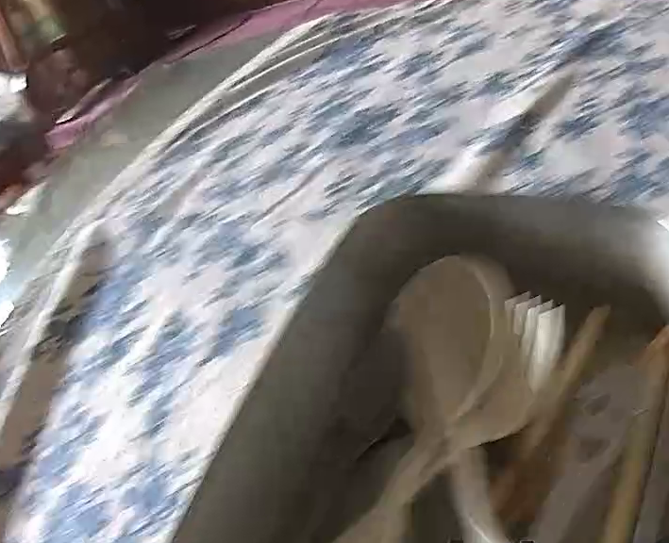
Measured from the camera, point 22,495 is 0.277 m away.
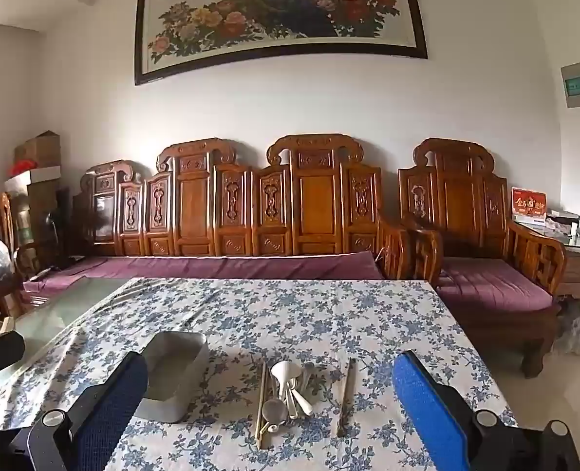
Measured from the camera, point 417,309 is 0.741 m away.
